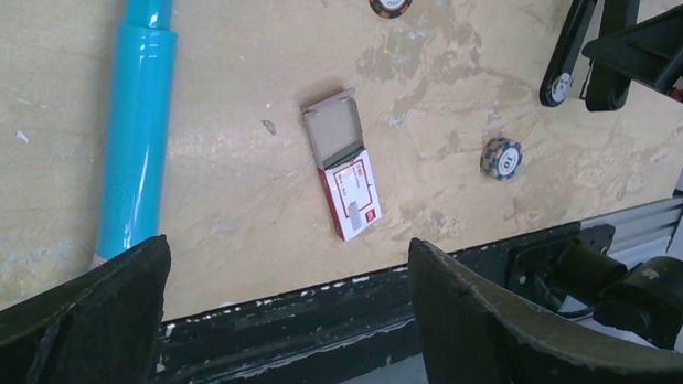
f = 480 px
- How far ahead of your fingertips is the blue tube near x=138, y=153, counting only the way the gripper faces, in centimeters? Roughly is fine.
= 10
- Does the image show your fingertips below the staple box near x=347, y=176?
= yes
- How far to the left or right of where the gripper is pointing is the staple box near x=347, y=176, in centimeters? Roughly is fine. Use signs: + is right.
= +3
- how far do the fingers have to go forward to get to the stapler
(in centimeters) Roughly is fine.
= 29
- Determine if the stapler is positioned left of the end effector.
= no
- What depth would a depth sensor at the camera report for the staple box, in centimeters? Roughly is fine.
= 36
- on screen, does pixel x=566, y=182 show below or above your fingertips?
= above
